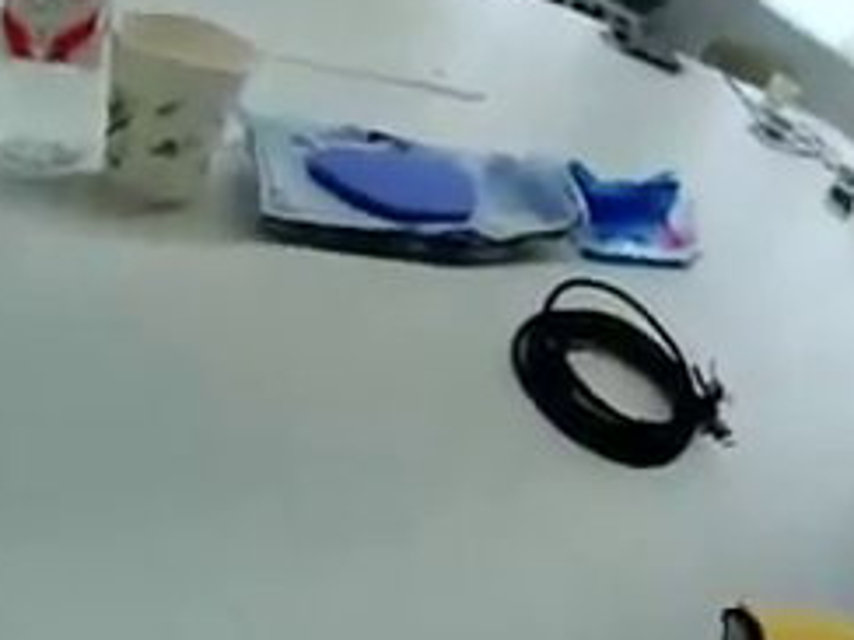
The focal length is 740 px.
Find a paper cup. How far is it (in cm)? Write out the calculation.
Pixel: (173, 106)
Edge pixels: (112, 101), (230, 121)
Size in pixels = sqrt((230 - 112)**2 + (121 - 101)**2) = 120 px
True size ~ 5.7 cm
Distance = focal length * true size / size in pixels = 740 * 5.7 / 120 = 35.1 cm
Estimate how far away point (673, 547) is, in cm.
28.5
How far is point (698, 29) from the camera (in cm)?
192.6
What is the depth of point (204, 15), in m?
0.61
